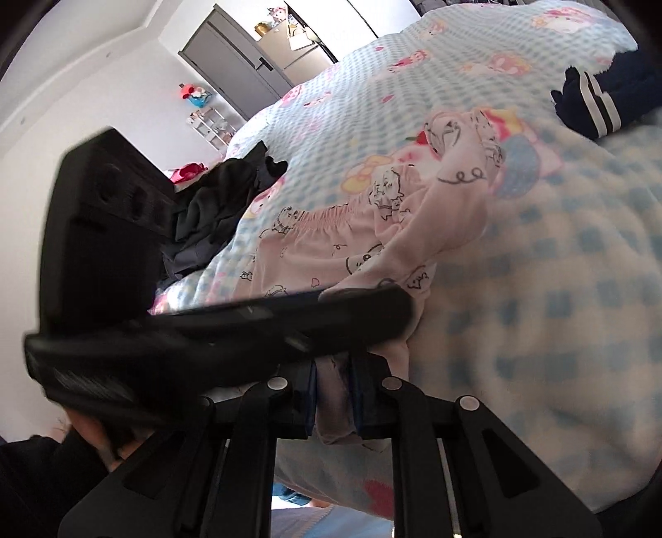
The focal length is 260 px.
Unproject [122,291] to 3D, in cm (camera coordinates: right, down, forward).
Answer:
(-8.8, 0.9, 8.2)

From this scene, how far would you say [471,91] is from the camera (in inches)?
9.97

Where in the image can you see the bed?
(559, 290)

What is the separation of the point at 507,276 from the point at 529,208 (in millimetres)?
48

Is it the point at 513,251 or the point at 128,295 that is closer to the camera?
the point at 128,295

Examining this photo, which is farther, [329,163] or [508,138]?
[329,163]

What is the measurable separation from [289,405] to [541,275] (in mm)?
124

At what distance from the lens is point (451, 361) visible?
0.11m

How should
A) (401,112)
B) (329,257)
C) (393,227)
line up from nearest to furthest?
1. (393,227)
2. (329,257)
3. (401,112)

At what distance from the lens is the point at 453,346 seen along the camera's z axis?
11.3 centimetres

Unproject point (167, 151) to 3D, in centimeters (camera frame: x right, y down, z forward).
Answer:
(-163.6, -119.5, 199.2)

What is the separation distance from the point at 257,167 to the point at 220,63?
9.428 ft

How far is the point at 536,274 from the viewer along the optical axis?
0.311 ft

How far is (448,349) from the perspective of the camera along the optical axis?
114mm

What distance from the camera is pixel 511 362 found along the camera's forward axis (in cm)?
8.7

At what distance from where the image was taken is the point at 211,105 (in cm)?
230.3

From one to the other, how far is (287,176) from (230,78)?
2.92m

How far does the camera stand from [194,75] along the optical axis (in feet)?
6.96
